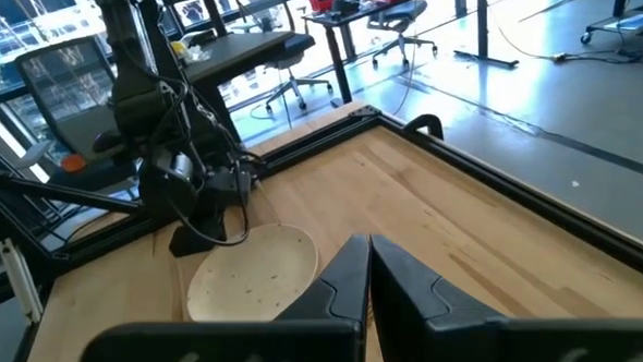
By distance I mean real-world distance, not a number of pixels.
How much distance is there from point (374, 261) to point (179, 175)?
0.399 m

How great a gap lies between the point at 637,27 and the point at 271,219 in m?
3.620

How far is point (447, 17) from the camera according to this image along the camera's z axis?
4406 mm

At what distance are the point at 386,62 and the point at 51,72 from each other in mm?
3266

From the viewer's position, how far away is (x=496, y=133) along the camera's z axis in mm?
2434

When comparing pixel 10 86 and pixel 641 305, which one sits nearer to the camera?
pixel 641 305

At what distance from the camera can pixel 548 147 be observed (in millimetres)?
2146

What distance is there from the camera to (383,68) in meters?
4.107

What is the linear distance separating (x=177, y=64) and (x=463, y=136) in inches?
93.85

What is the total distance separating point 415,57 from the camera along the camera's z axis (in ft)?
13.311

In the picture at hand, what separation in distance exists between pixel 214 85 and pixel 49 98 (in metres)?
1.537

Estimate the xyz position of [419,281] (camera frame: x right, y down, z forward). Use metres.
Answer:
(0.020, 0.021, 0.072)

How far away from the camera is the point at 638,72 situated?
8.357 ft

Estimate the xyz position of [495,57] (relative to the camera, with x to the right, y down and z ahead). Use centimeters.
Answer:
(171.7, -121.9, 342.1)

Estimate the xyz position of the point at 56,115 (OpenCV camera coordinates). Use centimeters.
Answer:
(-152.9, -37.9, 209.5)

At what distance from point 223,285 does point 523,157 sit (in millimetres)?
2153

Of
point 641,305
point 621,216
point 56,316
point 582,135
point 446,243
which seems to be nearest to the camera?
point 641,305

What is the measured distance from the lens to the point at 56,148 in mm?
2312

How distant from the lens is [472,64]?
3.490 metres

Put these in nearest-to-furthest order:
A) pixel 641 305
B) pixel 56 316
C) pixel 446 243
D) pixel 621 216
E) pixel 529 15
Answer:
pixel 641 305 < pixel 446 243 < pixel 56 316 < pixel 621 216 < pixel 529 15

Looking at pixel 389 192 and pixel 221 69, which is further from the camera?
pixel 221 69

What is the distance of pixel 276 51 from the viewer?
4.405ft

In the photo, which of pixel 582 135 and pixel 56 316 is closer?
pixel 56 316
